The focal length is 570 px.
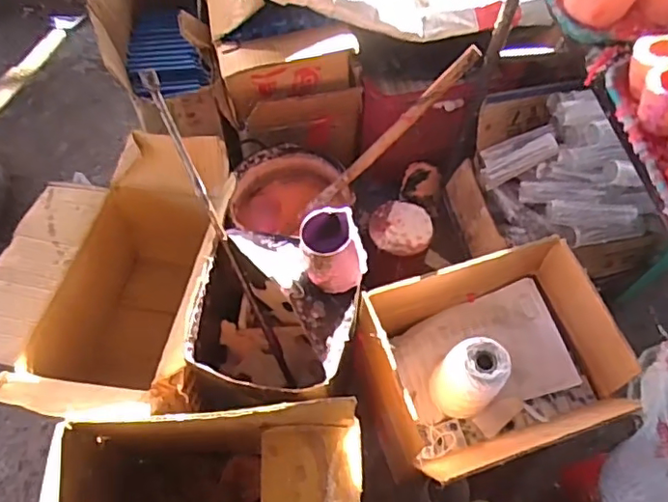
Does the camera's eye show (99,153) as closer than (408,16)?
No

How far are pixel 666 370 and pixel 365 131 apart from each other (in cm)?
74.1

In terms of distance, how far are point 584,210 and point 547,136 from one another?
0.17 meters

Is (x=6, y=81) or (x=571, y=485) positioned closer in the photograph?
(x=571, y=485)

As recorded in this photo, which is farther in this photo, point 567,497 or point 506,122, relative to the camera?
point 506,122

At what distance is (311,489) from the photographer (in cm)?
68.7

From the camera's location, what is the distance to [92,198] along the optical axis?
3.445 feet

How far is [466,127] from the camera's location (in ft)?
3.86

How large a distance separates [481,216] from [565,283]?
0.23 metres

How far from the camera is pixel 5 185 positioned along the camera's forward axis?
1348mm

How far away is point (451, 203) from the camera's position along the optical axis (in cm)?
120.5

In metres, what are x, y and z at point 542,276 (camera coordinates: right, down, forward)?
(0.367, 0.045, 1.007)

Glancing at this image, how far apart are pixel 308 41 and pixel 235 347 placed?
1.922ft

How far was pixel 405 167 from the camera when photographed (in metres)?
1.34

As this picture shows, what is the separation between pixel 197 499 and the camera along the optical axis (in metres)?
0.79

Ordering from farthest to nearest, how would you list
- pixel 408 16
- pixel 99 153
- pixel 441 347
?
pixel 99 153
pixel 408 16
pixel 441 347

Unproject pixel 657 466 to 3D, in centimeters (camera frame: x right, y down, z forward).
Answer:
(44.9, 29.9, 79.2)

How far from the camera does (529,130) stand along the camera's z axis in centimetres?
114.5

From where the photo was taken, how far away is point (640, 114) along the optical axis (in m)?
0.54

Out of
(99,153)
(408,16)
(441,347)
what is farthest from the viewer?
(99,153)

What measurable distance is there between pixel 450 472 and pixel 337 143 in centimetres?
76.9

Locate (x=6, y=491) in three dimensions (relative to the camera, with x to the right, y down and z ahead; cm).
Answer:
(-58.0, 42.6, 101.1)

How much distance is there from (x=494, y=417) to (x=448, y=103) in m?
0.65
